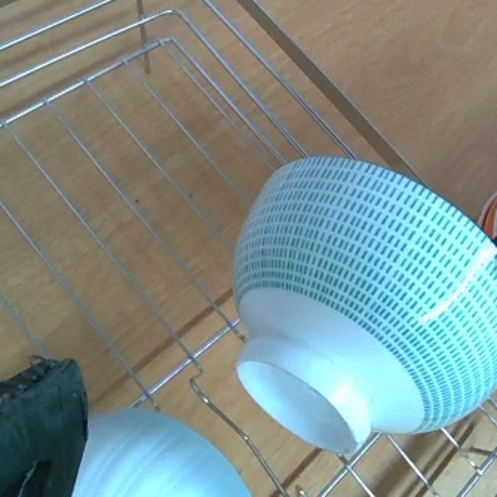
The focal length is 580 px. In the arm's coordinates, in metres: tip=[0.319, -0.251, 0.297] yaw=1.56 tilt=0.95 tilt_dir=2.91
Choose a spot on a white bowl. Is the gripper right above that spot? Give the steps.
White bowl: at (156, 487)
Where the gripper would land: (212, 446)
Gap right in the image ≈ -0.022 m
Gap up in the image ≈ -0.016 m
Image right, in the arm's axes = (cos(yaw), sin(yaw)) = (cos(1.56), sin(1.56)) = (0.011, 1.000)
Image up, in the arm's axes = (-sin(yaw), cos(yaw)) = (-1.000, 0.011)
Move = gap right × image right + gap up × image up = -0.022 × (0.011, 1.000) + (-0.016) × (-1.000, 0.011) = (0.016, -0.022) m
Target = tip + move = (0.319, -0.251) + (0.016, -0.022) = (0.335, -0.273) m
Distance to move = √(0.016² + (-0.022)²) = 0.027 m
Lined up (within 0.02 m)? 0.027 ≥ 0.02, so no
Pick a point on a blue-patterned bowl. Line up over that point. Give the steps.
Blue-patterned bowl: at (377, 319)
Where the gripper would land: (212, 446)
Gap right in the image ≈ 0.031 m
Gap up in the image ≈ 0.029 m
Image right, in the arm's axes = (cos(yaw), sin(yaw)) = (cos(1.56), sin(1.56)) = (0.011, 1.000)
Image up, in the arm's axes = (-sin(yaw), cos(yaw)) = (-1.000, 0.011)
Move = gap right × image right + gap up × image up = 0.031 × (0.011, 1.000) + 0.029 × (-1.000, 0.011) = (-0.029, 0.031) m
Target = tip + move = (0.319, -0.251) + (-0.029, 0.031) = (0.290, -0.220) m
Distance to move = √((-0.029)² + 0.031²) = 0.042 m
Lined up already (within 0.02 m)? 0.042 ≥ 0.02, so no
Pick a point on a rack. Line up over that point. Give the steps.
Rack: at (67, 153)
Where the gripper would land: (212, 446)
Gap right in the image ≈ -0.107 m
Gap up in the image ≈ 0.186 m
Image right, in the arm's axes = (cos(yaw), sin(yaw)) = (cos(1.56), sin(1.56)) = (0.011, 1.000)
Image up, in the arm's axes = (-sin(yaw), cos(yaw)) = (-1.000, 0.011)
Move = gap right × image right + gap up × image up = -0.107 × (0.011, 1.000) + 0.186 × (-1.000, 0.011) = (-0.187, -0.105) m
Target = tip + move = (0.319, -0.251) + (-0.187, -0.105) = (0.132, -0.356) m
Distance to move = √((-0.187)² + (-0.105)²) = 0.214 m
Lined up already (within 0.02 m)? 0.214 ≥ 0.02, so no
